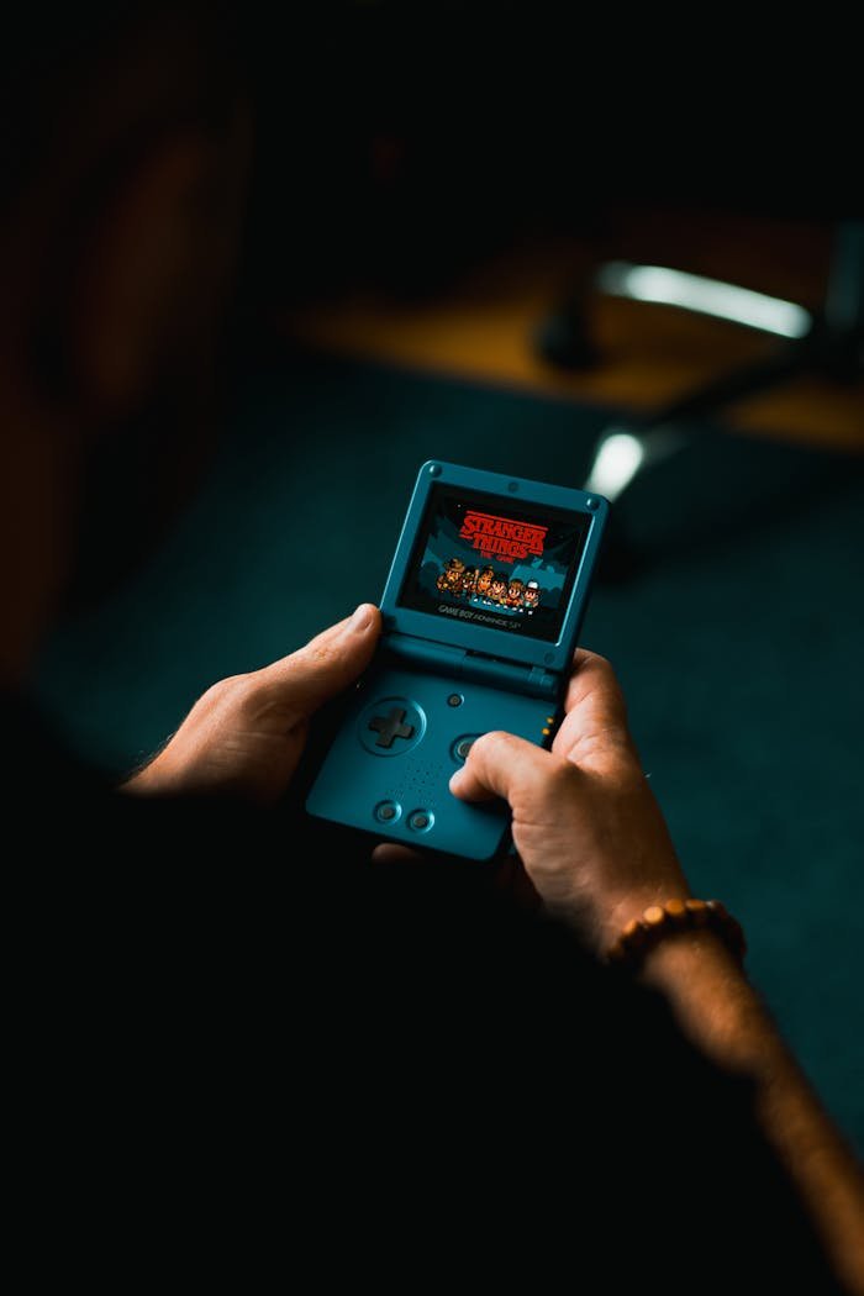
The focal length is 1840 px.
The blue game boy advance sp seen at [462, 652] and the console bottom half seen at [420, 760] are 45 mm apart.
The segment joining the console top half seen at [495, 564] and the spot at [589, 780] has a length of 99 mm.
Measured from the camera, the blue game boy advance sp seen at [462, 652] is 700 mm away.
